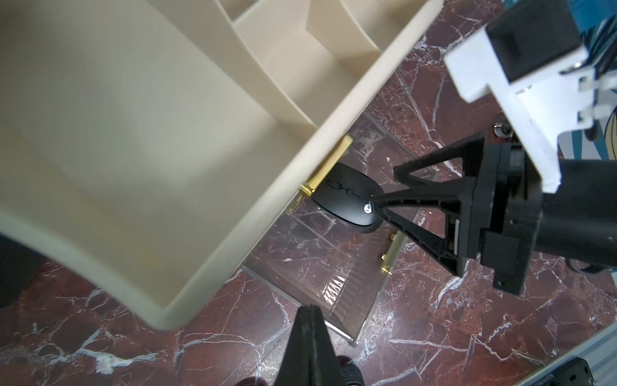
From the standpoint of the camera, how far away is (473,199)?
0.124 meters

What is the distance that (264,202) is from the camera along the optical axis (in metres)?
0.093

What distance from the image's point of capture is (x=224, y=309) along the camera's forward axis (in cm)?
30.2

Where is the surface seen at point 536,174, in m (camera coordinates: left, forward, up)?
(-0.133, 0.126, 0.010)

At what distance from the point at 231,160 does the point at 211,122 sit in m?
0.020

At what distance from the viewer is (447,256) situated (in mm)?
155

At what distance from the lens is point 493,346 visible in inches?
14.67

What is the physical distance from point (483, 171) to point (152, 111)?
188 mm

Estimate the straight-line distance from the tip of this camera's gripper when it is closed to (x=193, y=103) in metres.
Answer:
0.108

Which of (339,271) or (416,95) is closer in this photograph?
(339,271)

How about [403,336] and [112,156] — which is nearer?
[112,156]

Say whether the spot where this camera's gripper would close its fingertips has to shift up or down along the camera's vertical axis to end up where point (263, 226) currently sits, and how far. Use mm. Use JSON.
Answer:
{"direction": "up", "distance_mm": 36}

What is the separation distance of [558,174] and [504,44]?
70 millimetres

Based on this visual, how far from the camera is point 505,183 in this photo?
0.128 m

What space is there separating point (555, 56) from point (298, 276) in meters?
0.317

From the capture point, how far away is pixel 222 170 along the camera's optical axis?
0.350ft

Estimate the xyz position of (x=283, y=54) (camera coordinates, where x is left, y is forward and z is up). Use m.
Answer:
(0.014, 0.121, 0.073)

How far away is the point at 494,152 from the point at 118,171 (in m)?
0.216

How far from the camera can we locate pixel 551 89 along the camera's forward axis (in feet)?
0.391

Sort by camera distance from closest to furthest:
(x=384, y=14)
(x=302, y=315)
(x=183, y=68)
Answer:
1. (x=302, y=315)
2. (x=183, y=68)
3. (x=384, y=14)

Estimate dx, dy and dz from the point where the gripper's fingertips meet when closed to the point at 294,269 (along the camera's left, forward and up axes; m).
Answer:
(0.020, 0.233, -0.060)

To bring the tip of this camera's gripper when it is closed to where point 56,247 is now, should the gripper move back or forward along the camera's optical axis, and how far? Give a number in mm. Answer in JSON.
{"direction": "back", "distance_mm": 30}

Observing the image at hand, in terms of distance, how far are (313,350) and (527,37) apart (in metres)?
0.157

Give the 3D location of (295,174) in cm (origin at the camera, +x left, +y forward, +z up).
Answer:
(0.6, 10.0, 0.8)

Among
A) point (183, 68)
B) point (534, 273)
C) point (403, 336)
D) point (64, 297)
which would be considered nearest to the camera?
point (183, 68)

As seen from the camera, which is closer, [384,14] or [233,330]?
[384,14]

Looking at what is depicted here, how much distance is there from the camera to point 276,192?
9.5cm
